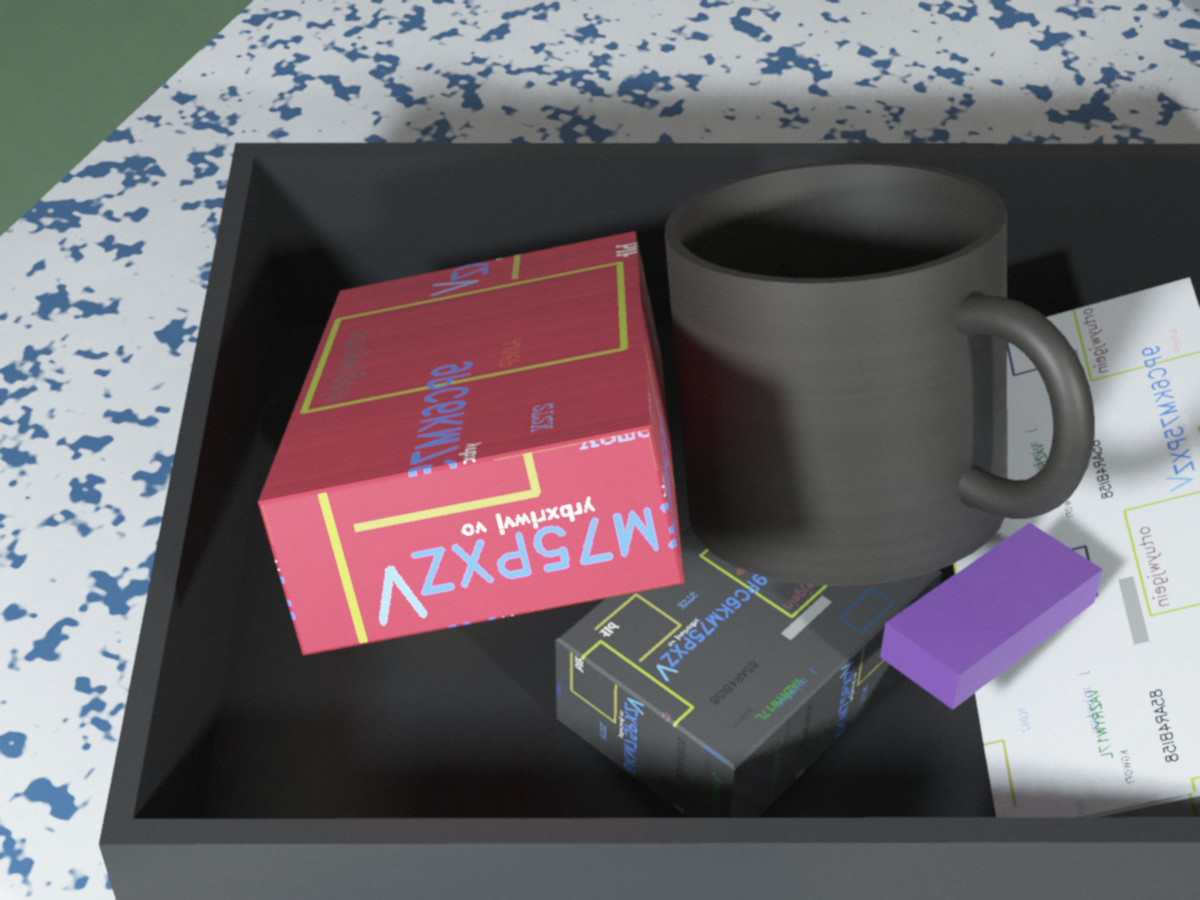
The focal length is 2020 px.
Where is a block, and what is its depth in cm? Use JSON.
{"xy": [990, 614], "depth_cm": 52.0}
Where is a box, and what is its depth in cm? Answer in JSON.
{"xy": [726, 678], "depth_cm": 53.7}
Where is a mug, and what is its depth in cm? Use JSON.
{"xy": [857, 372], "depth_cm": 49.8}
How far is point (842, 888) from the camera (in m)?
0.47
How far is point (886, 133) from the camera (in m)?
0.77
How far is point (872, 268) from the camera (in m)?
0.57
